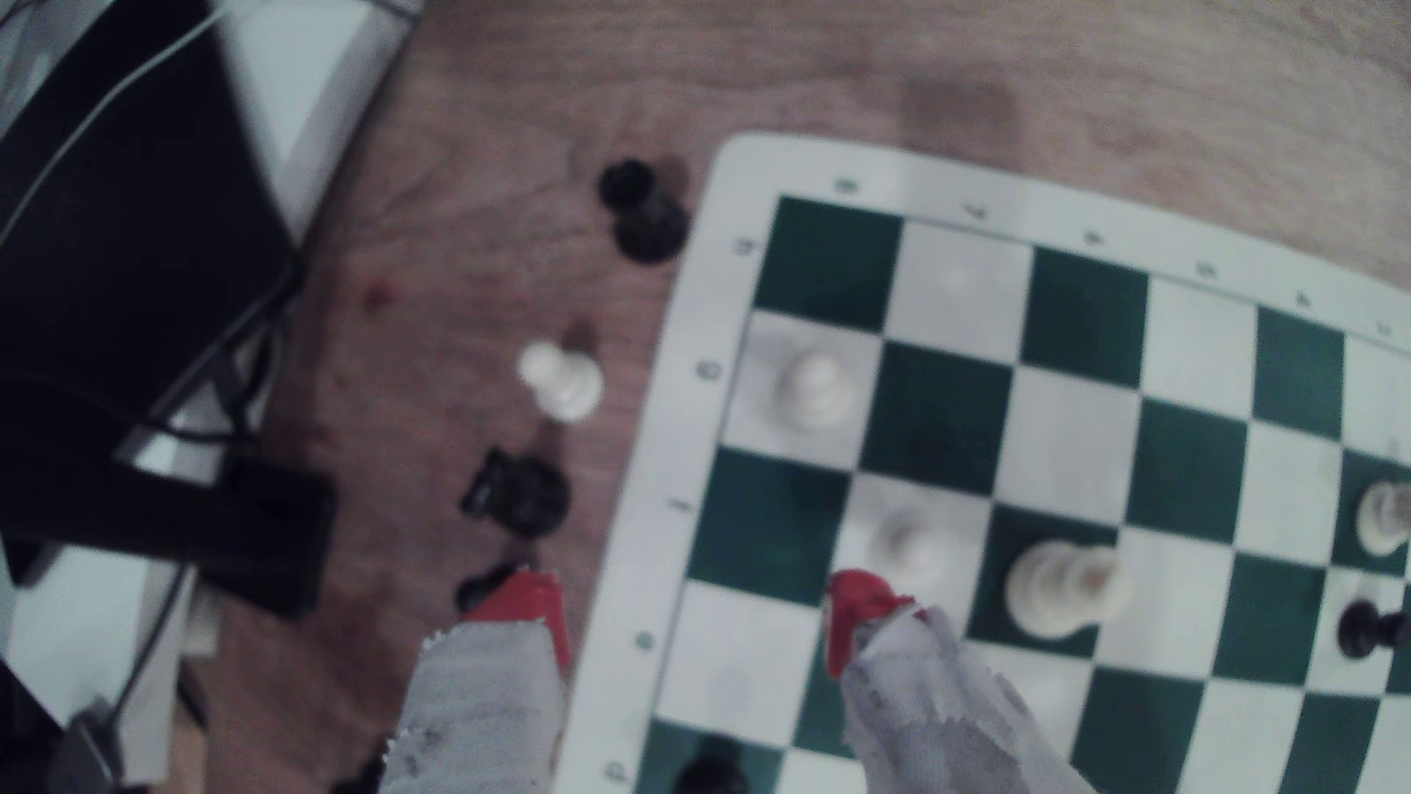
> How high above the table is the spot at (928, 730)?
5.9 in
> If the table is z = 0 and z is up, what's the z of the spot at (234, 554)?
1.3 in
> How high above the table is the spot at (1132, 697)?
0.0 in
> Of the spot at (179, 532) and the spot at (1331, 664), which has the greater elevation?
the spot at (179, 532)
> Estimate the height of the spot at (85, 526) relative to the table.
3.9 in
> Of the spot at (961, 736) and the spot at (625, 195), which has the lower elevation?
the spot at (625, 195)
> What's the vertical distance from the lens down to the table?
9.3 in
